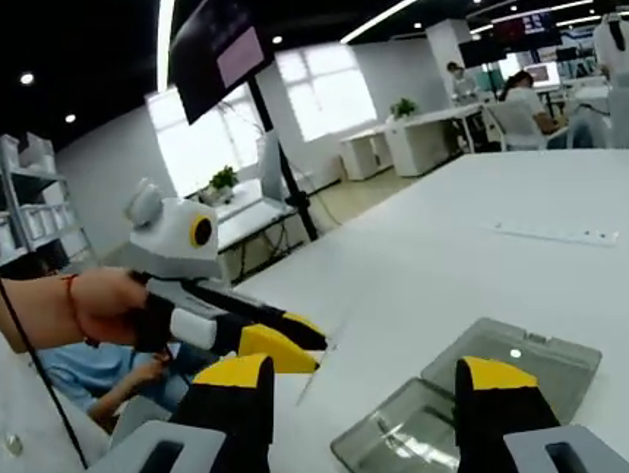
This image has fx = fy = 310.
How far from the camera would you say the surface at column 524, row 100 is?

roughly 5 ft

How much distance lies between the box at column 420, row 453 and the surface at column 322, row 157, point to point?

roughly 17 ft

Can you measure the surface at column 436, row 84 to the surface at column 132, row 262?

roughly 23 ft

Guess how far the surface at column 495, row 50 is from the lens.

roughly 9 ft

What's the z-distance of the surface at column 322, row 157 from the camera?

roughly 17 ft

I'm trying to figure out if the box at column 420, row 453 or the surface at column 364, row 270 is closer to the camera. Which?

the box at column 420, row 453

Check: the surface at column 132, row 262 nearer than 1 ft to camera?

yes

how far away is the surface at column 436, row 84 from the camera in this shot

roughly 19 ft

